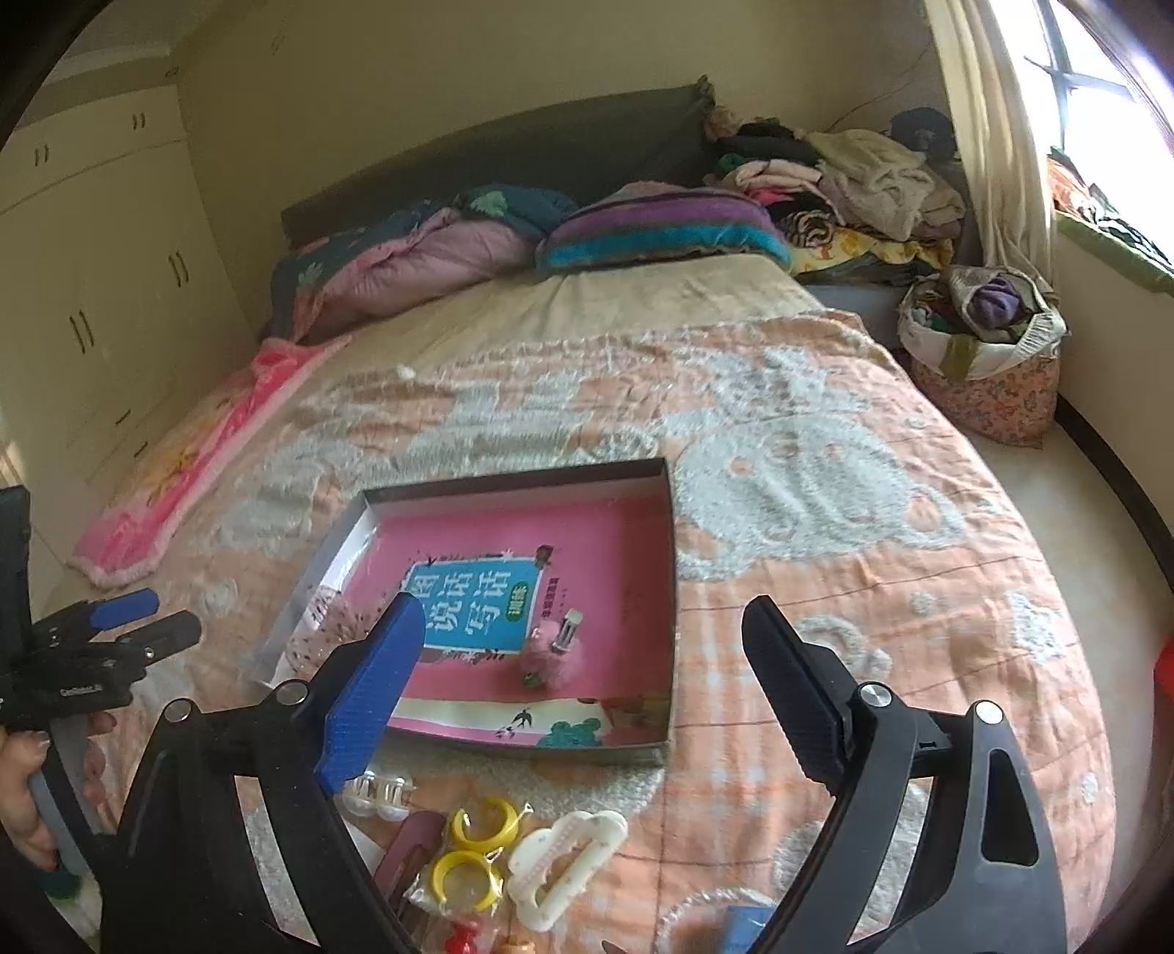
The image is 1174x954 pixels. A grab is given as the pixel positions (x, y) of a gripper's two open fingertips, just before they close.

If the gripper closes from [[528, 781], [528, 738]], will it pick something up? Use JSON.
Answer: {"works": true}

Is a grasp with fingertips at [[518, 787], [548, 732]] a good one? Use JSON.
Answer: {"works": true}

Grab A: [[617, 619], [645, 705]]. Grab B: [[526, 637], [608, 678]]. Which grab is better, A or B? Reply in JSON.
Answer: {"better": "B", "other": "misses"}

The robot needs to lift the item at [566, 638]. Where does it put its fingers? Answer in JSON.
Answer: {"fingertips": [[553, 704], [583, 605]]}

